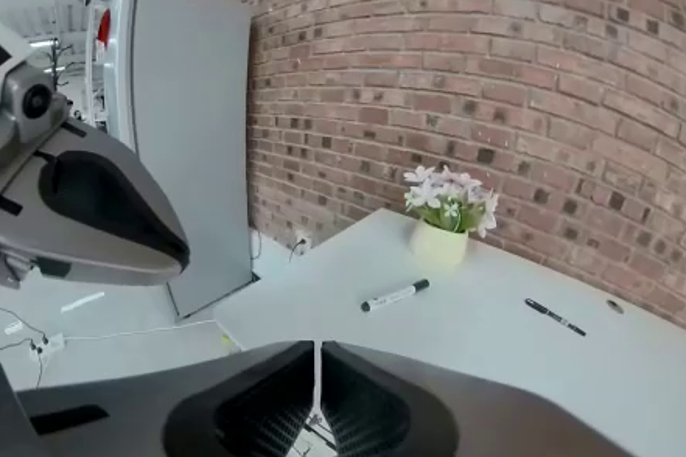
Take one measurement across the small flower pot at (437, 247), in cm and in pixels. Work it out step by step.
True size ≈ 12.1 cm
Opposite edges: (411, 240), (464, 255)
Size in pixels = √((464 - 411)² + (255 - 240)²) = 55 px
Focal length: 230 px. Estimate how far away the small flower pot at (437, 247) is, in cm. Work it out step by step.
Distance from the camera = focal length · true size / size in pixels = 230 · 12.1 / 55 = 50.6 cm
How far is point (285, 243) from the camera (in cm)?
124.7
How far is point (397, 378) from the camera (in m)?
0.07
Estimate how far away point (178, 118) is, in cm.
80.3
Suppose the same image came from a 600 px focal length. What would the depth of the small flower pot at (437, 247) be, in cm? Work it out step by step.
Distance from the camera = focal length · true size / size in pixels = 600 · 12.1 / 55 = 132.0 cm
